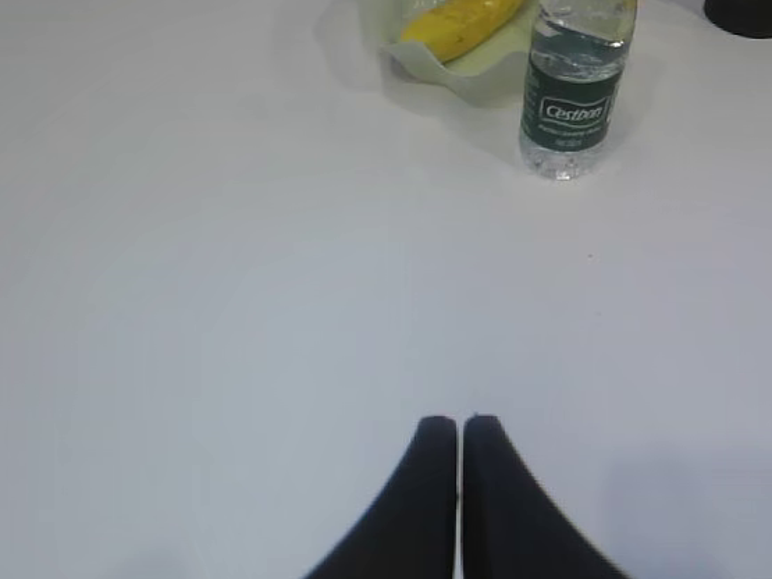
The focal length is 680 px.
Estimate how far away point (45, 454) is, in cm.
36.0
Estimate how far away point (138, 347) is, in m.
0.398
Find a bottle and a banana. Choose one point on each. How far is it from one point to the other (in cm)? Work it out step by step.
Bottle: at (582, 34), depth ≈ 40.4 cm
Banana: at (468, 17), depth ≈ 54.3 cm
Offset in the image plane ≈ 9.0 cm
Depth offset = 54.3 - 40.4 = 13.9 cm
Straight-line distance = √(offset in the image plane² + depth offset²) = √(9.0² + 13.9²) = 16.6 cm
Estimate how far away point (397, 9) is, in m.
0.568
